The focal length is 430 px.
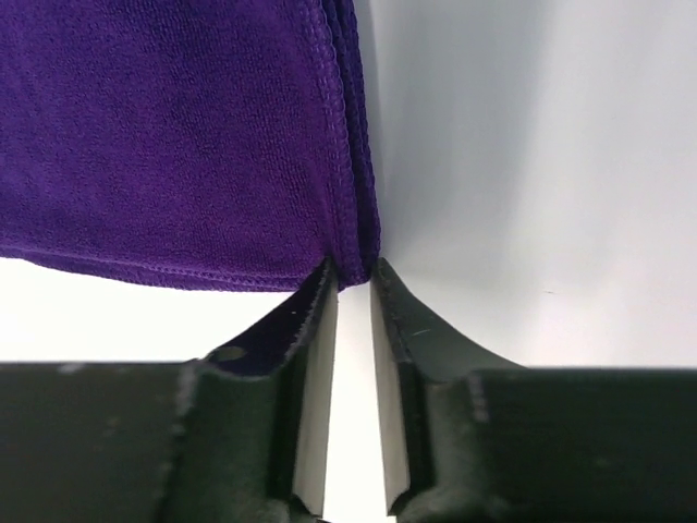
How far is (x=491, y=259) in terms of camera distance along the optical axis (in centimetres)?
12.8

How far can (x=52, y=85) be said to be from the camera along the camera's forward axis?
143 mm

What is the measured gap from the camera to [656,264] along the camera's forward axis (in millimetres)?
112

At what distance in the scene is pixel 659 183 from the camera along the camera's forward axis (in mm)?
103

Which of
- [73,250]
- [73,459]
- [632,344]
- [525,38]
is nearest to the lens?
[73,459]

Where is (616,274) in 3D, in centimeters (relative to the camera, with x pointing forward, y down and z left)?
(11.7, 0.3, -7.3)

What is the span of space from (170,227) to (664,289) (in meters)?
0.164

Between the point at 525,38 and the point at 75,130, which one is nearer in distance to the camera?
the point at 525,38

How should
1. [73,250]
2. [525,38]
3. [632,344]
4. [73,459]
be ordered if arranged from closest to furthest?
[73,459]
[525,38]
[632,344]
[73,250]

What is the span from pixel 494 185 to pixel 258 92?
75mm

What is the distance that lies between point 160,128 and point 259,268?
0.059m

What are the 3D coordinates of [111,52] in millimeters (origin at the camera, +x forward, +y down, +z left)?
(132, -66, 76)

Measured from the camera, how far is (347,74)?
0.116 m

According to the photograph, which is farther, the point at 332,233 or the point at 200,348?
the point at 200,348

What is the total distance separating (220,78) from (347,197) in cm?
5.3

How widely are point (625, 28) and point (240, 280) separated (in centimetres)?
13.9

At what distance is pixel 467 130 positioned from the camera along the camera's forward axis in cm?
11.3

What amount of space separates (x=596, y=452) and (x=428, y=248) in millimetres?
106

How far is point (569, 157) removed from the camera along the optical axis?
0.351ft

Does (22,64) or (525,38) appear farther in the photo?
(22,64)

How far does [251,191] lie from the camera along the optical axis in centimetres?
14.6

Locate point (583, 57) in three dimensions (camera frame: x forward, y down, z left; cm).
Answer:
(9.6, -4.7, -5.2)

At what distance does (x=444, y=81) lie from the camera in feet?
0.357
